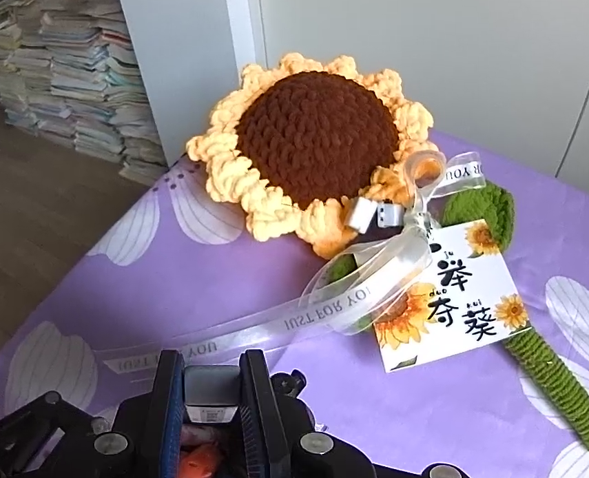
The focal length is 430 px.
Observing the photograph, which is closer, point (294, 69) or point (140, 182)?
point (294, 69)

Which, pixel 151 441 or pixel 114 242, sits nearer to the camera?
pixel 151 441

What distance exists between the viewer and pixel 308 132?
0.999 feet

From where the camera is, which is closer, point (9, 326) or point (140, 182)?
point (9, 326)

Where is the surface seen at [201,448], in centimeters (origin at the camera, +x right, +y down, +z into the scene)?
(-3.0, 7.3, 13.2)

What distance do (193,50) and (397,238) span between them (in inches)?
22.10

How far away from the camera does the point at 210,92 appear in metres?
0.719

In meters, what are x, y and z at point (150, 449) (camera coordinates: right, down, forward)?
(-0.028, 0.043, 0.075)

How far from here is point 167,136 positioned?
86.1cm

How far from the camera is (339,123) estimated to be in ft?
1.006

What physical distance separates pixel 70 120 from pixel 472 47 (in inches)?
45.07

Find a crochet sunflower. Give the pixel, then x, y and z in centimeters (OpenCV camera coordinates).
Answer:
[315, 141], at (1.6, -7.1, 30.5)

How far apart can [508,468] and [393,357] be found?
11.2 cm

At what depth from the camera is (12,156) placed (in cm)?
126.2

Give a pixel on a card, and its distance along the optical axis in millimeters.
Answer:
(448, 306), 264 millimeters

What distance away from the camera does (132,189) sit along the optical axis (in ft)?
3.688

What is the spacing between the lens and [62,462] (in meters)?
0.063

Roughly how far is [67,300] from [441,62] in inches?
22.26

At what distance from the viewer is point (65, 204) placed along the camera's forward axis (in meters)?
1.094
